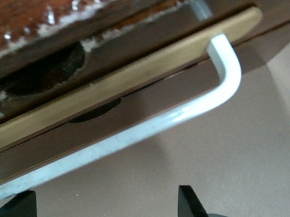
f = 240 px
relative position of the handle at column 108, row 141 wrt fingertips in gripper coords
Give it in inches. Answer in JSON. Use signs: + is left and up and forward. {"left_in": -0.2, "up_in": 1.9, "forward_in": -1.8}
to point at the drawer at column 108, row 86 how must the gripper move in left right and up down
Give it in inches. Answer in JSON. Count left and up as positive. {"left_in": -0.1, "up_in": 3.0}
